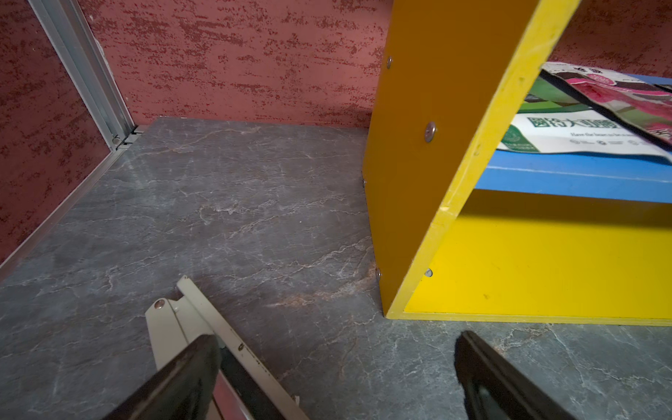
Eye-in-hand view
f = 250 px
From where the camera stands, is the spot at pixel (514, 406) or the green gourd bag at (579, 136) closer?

spot at pixel (514, 406)

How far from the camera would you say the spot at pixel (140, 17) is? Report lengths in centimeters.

31.9

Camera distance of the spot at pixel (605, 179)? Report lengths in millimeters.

115

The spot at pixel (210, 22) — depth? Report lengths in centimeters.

33.0

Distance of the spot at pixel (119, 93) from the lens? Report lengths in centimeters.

37.1

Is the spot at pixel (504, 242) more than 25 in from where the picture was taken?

nope

